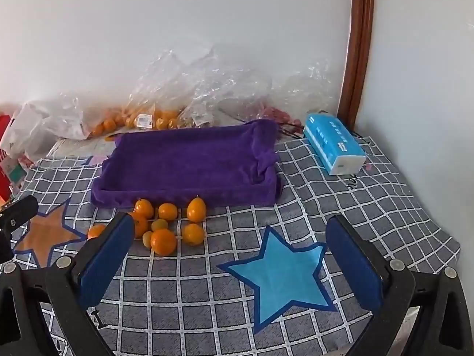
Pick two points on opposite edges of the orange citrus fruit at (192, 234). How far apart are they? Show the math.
True size ~ 3.6 cm
Opposite edges: (181, 234), (205, 234)
Apparent size = 205 - 181 = 24 px
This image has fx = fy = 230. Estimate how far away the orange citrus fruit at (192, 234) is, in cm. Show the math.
Depth = focal length * true size / apparent size = 230 * 3.6 / 24 = 34.5 cm
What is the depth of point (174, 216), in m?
0.353
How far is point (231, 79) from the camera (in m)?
0.530
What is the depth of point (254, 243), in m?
0.325
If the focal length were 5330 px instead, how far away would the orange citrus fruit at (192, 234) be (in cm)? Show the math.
Depth = focal length * true size / apparent size = 5330 * 3.6 / 24 = 799.5 cm
